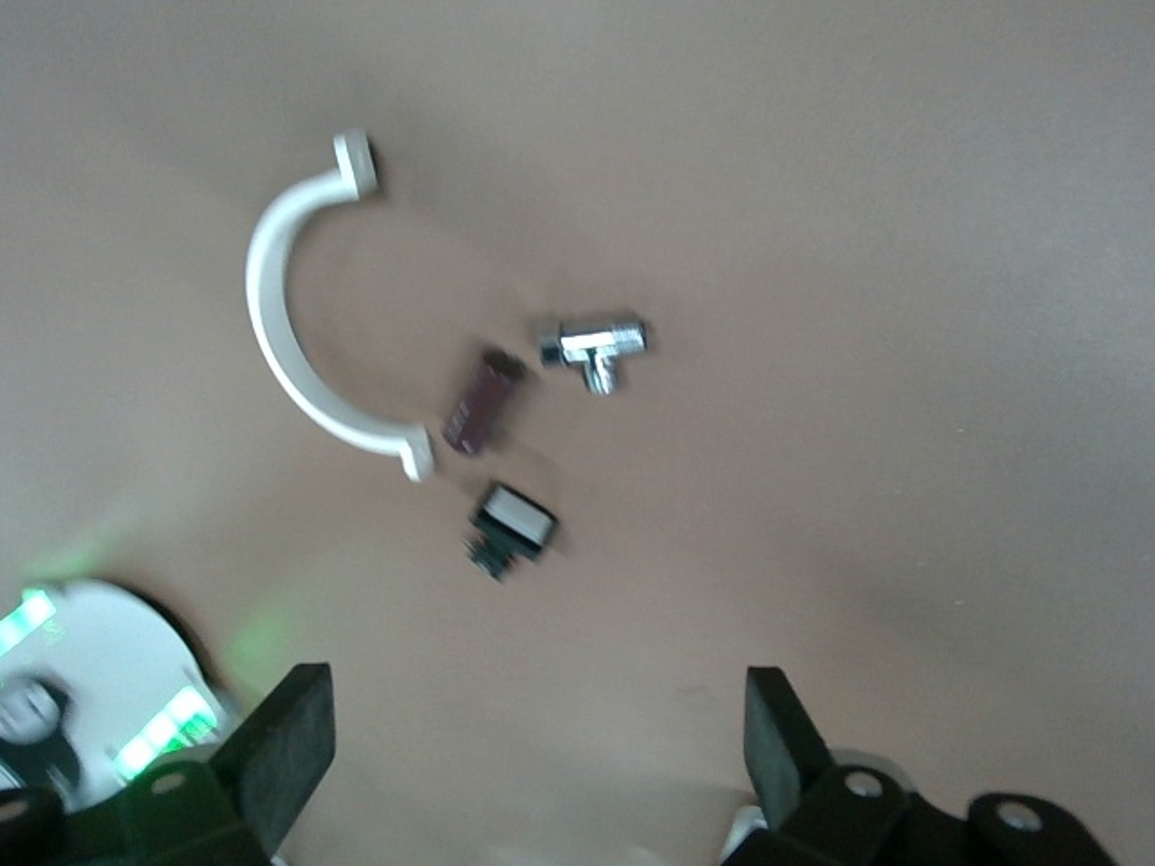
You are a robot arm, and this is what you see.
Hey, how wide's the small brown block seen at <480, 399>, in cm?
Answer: 2.5 cm
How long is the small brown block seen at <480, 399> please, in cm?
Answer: 6.6 cm
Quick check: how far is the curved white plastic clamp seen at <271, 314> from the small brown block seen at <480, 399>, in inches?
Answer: 5.7 in
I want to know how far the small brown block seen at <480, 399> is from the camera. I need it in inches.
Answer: 15.9 in
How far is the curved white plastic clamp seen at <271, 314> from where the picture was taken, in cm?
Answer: 42.6 cm
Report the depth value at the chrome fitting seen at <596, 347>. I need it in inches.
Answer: 15.0 in
